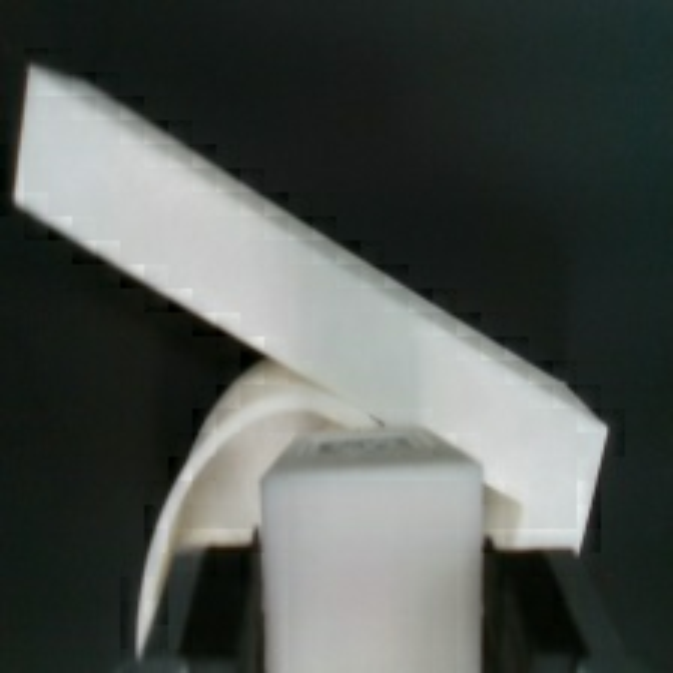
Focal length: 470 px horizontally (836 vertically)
Query: If you measured straight from the leg at pixel 371,527 to the surface at 578,440 with a ruler, what would you get?
A. 4.8 cm B. 9.7 cm C. 2.4 cm
Result: B.
Query: From this vantage point, how far off is the surface at 434,590?
A. 3.5 cm B. 1.8 cm C. 6.9 cm
Result: C.
Query: depth from camera for the leg at pixel 371,527
A. 2.5 cm B. 6.7 cm C. 4.1 cm
Result: B.
Query: Using depth, how far is the surface at 638,635 from the surface at 434,590?
A. 15.4 cm B. 9.7 cm
Result: A.
Query: please estimate depth for the surface at 578,440
A. 8.0 cm B. 13.9 cm
Result: B.
Query: I'd like to know the distance between the surface at 455,202 and the surface at 325,602.
A. 18.3 cm B. 11.0 cm C. 6.6 cm D. 4.0 cm
Result: B.
Query: What's the camera depth reading for the surface at 455,202?
A. 26.4 cm B. 15.9 cm
Result: B.
